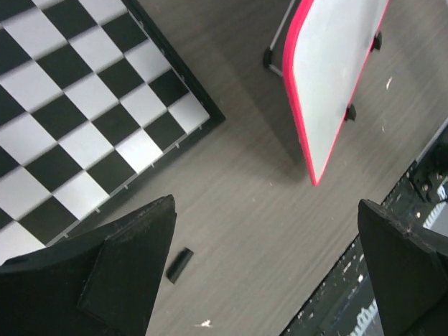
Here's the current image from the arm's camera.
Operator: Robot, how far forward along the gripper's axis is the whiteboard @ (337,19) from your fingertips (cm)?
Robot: 16.8
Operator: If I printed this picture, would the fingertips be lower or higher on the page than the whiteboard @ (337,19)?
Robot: lower
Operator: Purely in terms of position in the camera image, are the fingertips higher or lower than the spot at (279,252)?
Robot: higher
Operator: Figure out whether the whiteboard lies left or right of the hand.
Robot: right
